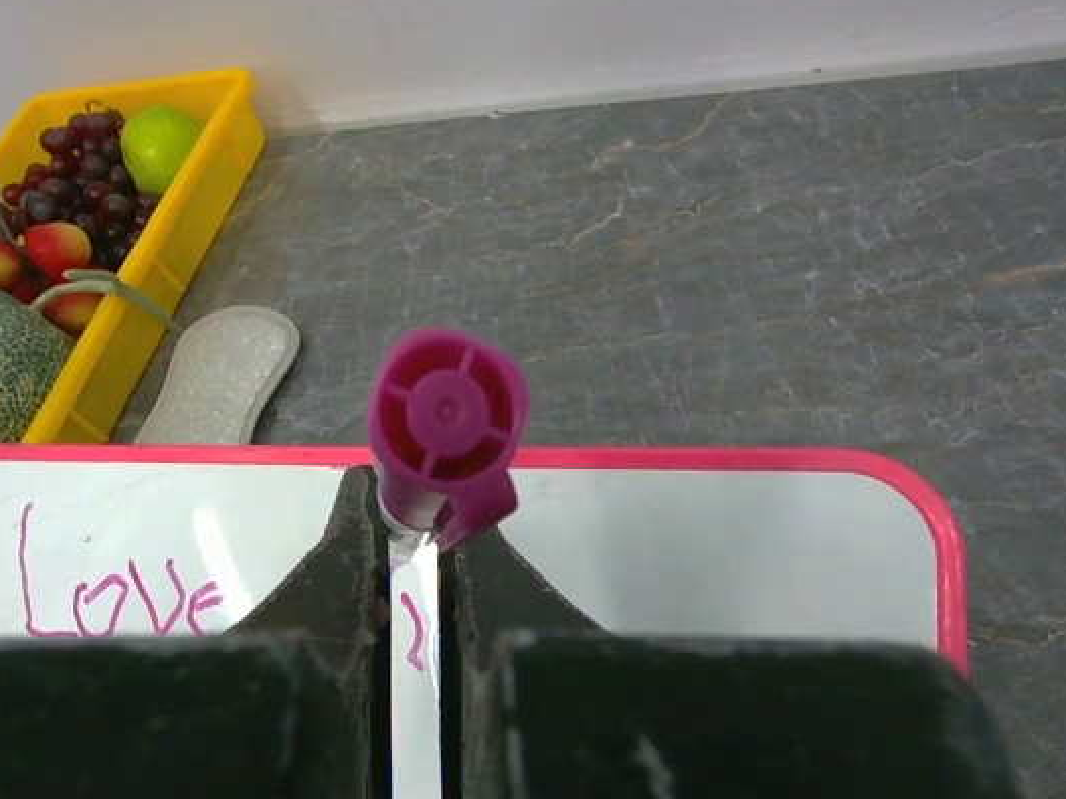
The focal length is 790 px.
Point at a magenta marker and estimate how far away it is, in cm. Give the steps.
Position in the image: (448, 403)
Edge pixels: (368, 431), (517, 448)
Size in pixels = √((517 - 368)² + (448 - 431)²) = 150 px
Physical size ≈ 1.2 cm
Distance = focal length × physical size / size in pixels = 790 × 1.2 / 150 = 6.3 cm
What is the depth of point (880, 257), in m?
0.42
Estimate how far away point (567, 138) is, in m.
0.55
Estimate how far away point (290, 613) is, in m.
0.09
